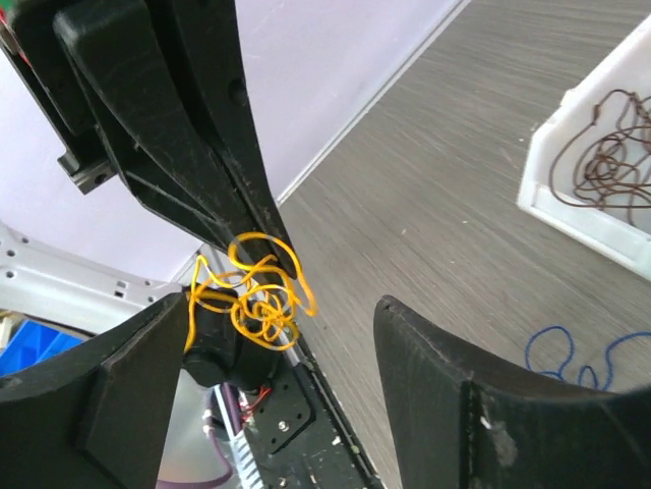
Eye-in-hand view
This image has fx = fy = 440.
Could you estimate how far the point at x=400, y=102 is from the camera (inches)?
Depth: 24.5 inches.
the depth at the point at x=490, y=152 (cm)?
Maybe 48.4 centimetres.
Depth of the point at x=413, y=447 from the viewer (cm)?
Maybe 10.4 centimetres.
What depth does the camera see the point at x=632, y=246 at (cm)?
It's 31.9 centimetres away.
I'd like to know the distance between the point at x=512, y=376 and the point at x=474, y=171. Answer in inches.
roughly 17.1 inches
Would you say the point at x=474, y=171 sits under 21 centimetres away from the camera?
Nope.
